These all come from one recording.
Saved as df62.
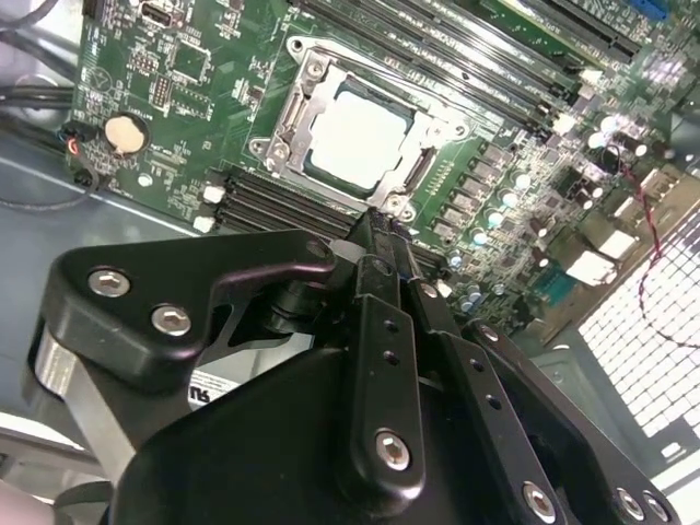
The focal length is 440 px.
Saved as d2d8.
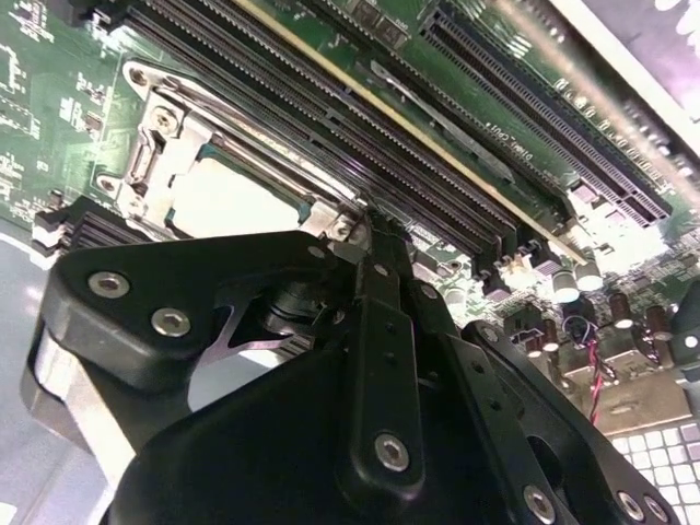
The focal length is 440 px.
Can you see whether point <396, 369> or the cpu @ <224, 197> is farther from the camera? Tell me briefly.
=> I think the cpu @ <224, 197>.
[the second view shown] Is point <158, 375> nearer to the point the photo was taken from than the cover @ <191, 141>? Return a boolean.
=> true
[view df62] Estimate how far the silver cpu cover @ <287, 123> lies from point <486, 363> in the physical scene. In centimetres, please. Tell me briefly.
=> About 16.9 centimetres apart.
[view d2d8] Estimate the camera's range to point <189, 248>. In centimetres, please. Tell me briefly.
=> Looks like 8.9 centimetres.
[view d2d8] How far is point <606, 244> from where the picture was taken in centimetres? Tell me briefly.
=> Approximately 14.6 centimetres.
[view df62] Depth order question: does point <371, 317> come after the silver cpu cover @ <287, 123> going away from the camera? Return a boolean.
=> false
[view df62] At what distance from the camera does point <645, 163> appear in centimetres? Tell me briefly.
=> It's 23.2 centimetres away.
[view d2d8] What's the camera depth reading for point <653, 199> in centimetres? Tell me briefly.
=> 12.0 centimetres, roughly.
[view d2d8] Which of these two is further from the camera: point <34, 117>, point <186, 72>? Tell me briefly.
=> That would be point <34, 117>.
